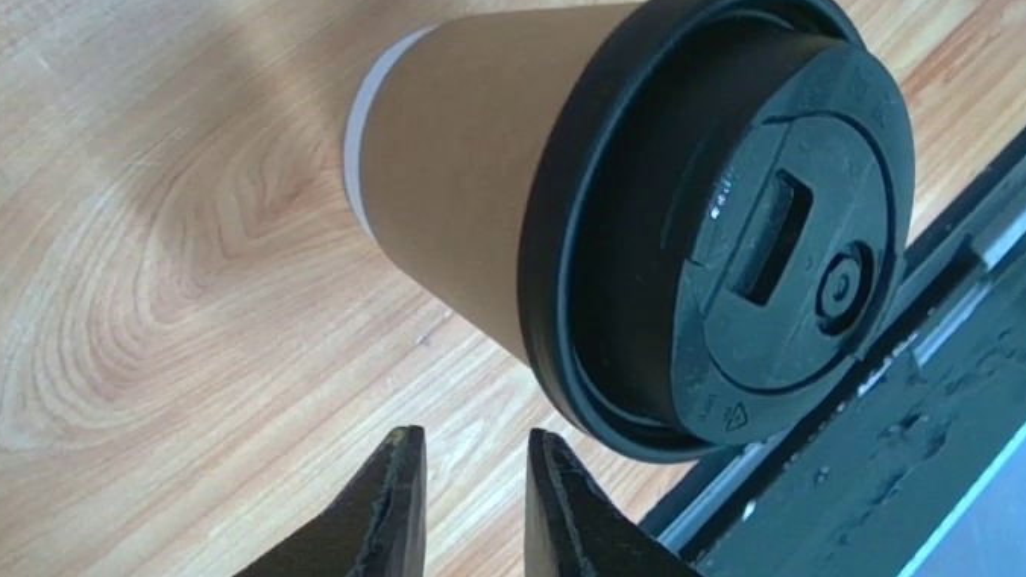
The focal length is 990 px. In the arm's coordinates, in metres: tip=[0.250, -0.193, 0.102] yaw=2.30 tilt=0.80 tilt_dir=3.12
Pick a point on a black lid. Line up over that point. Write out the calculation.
Black lid: pixel (718, 202)
Where the gripper would land: (233, 300)
Offset right in the picture ≈ 0.038 m
Offset up in the picture ≈ 0.037 m
Picture right, in the arm's axes = (cos(yaw), sin(yaw)) = (cos(2.30), sin(2.30)) = (-0.666, 0.746)
Picture up, in the arm's axes = (-sin(yaw), cos(yaw)) = (-0.746, -0.666)
Move = offset right × picture right + offset up × picture up = 0.038 × (-0.666, 0.746) + 0.037 × (-0.746, -0.666) = (-0.053, 0.004) m
Target = tip + move = (0.250, -0.193) + (-0.053, 0.004) = (0.197, -0.189) m
Length of the move = √((-0.053)² + 0.004²) = 0.053 m
Lined up before the move (within 0.02 m)? 0.053 ≥ 0.02, so no
